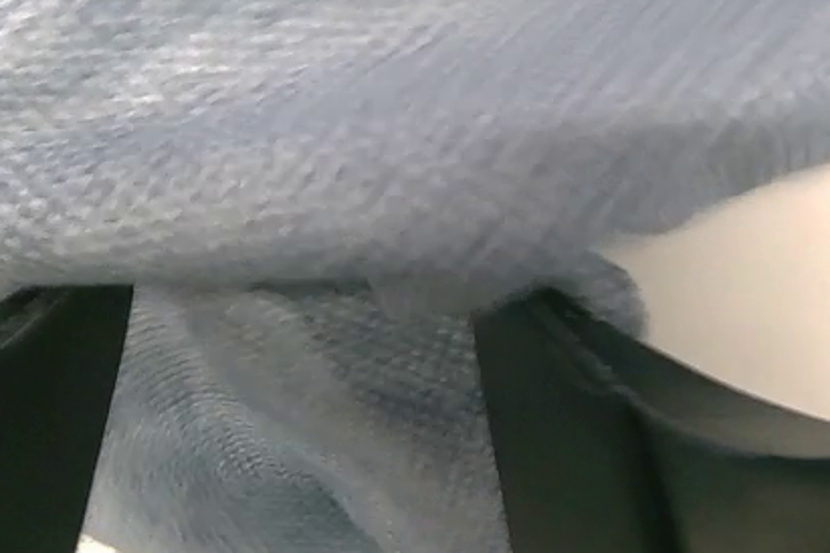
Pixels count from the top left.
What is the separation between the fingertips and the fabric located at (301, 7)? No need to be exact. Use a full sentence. The separation between the fingertips and the fabric located at (301, 7) measures 5cm.
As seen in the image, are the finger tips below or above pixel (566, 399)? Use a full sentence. In the image, the finger tips are above pixel (566, 399).
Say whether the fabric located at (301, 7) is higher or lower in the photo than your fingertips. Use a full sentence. The fabric located at (301, 7) is higher in the photo.
